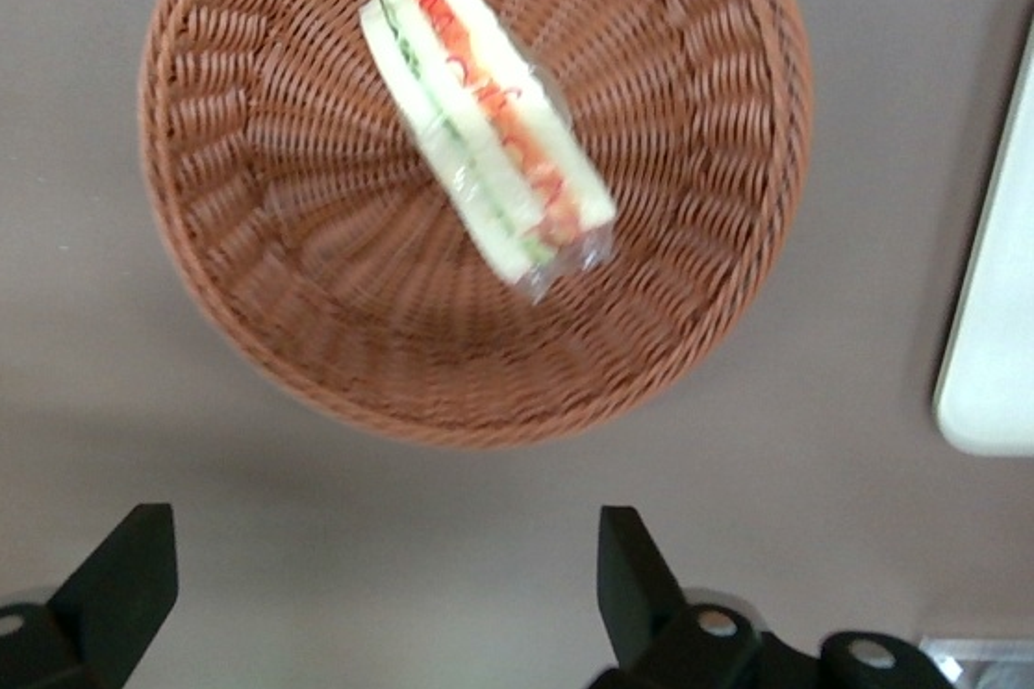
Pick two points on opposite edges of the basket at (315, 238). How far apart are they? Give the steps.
Actual span ≈ 28.5 cm
Edges: (143, 139), (808, 139)
Span in the image = 808 − 143 = 665 px
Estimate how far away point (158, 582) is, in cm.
14.1
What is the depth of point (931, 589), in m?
0.455
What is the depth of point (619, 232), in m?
0.363
